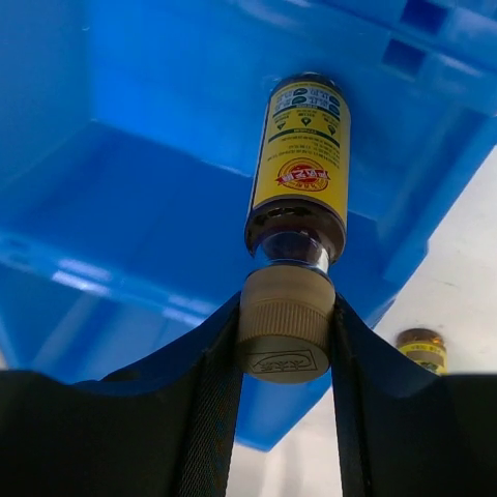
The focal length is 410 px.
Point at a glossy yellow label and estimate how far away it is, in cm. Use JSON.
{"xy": [304, 152], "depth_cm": 16.4}
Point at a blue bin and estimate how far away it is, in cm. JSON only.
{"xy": [121, 108], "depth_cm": 25.6}
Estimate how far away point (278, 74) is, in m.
0.226
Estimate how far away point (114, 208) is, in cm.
22.3
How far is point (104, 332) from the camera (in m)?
0.331
